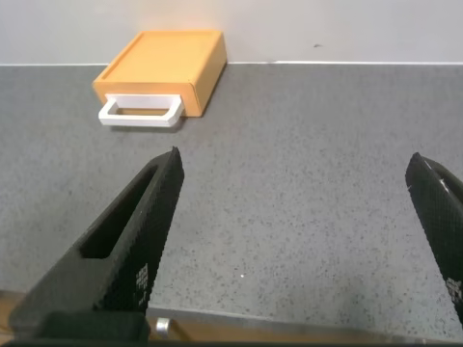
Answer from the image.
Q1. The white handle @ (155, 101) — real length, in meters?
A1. 0.153 meters

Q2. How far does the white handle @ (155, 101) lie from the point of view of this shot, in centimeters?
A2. 57.4 centimeters

